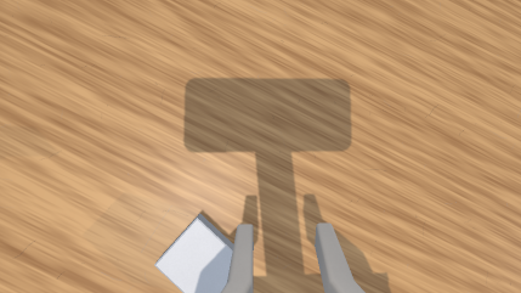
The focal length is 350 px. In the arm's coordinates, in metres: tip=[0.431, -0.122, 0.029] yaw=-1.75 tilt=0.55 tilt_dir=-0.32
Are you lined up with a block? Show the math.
Block: pixel (198, 263)
Where the gripper would land: (265, 215)
Offset right in the image ≈ -0.037 m
Offset up in the image ≈ -0.020 m
Image right, in the arm's axes = (cos(yaw), sin(yaw)) = (cos(-1.75), sin(-1.75)) = (-0.178, -0.984)
Image up, in the arm's axes = (-sin(yaw), cos(yaw)) = (0.984, -0.178)
Move = offset right × image right + offset up × image up = -0.037 × (-0.178, -0.984) + (-0.020) × (0.984, -0.178) = (-0.013, 0.040) m
Target = tip + move = (0.431, -0.122) + (-0.013, 0.040) = (0.418, -0.082) m
Distance to move = √((-0.013)² + 0.040²) = 0.042 m
Lined up (within 0.02 m)? 0.042 ≥ 0.02, so no
